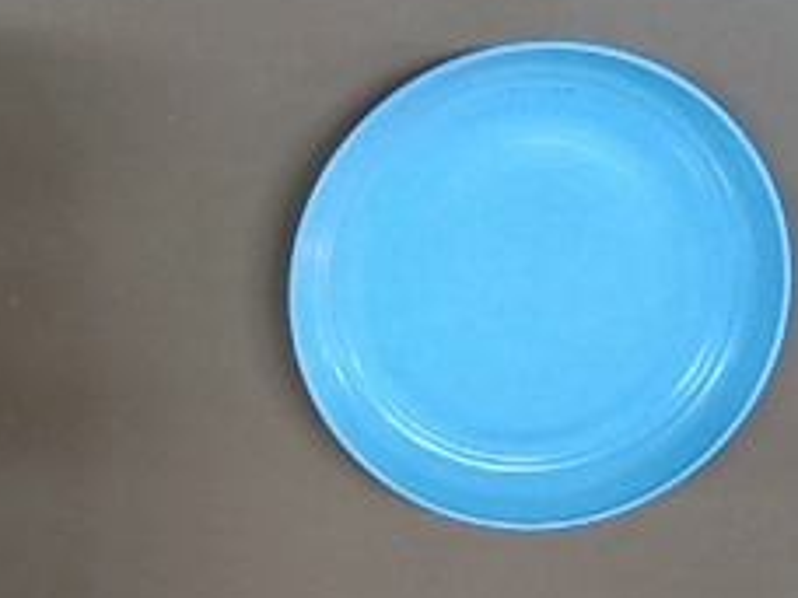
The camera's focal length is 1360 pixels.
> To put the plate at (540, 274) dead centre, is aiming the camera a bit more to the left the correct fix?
no
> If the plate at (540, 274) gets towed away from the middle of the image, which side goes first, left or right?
right
